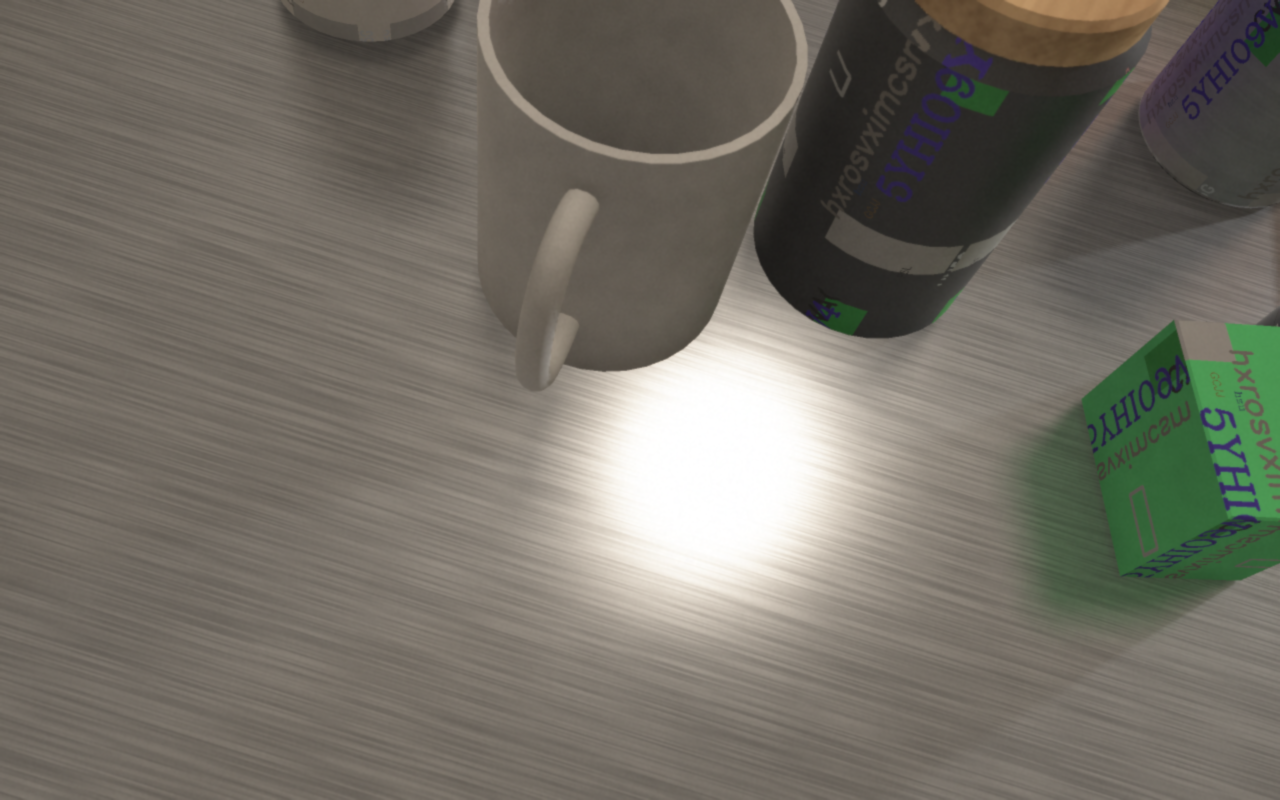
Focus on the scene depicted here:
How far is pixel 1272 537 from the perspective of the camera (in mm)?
314

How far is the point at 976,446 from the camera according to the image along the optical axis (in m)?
0.36

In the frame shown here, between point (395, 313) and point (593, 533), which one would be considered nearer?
point (593, 533)

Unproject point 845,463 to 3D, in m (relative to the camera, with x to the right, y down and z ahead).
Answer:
(0.070, 0.022, 0.355)

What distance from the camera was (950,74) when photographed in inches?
10.35

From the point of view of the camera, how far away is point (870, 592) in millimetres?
336

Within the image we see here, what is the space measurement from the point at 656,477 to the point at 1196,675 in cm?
18.7

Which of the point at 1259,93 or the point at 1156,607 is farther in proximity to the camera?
the point at 1259,93

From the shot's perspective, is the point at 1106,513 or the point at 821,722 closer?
the point at 821,722

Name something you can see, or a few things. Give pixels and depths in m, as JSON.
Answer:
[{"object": "box", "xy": [1192, 452], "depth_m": 0.316}]

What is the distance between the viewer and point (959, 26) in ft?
0.84

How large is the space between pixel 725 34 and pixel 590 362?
11.3cm

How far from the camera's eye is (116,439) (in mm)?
324

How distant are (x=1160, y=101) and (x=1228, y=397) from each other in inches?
6.61

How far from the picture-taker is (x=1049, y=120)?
0.27 m

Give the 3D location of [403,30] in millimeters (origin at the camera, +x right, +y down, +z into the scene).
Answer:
(-91, -143, 401)

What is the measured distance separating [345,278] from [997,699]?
256 mm

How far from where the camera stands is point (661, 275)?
12.10 inches
